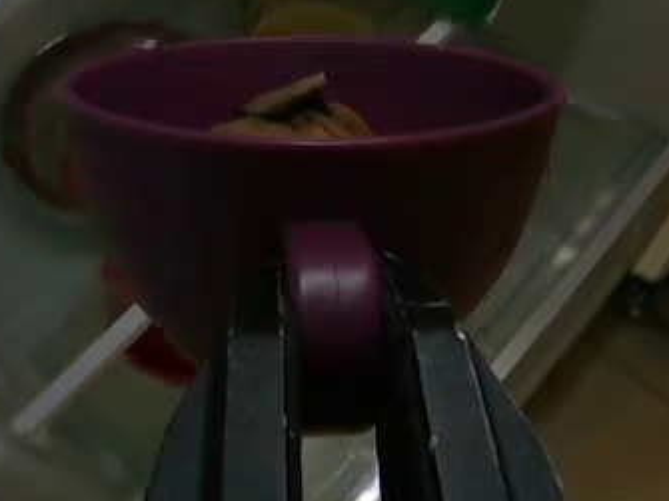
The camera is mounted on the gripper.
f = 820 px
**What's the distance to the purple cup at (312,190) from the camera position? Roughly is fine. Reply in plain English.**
The depth of the purple cup at (312,190) is 11 cm.

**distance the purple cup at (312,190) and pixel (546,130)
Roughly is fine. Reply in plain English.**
A straight line from the purple cup at (312,190) to pixel (546,130) would be 5 cm long.

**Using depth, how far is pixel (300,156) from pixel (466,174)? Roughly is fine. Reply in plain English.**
The real-world distance between pixel (300,156) and pixel (466,174) is approximately 3 cm.

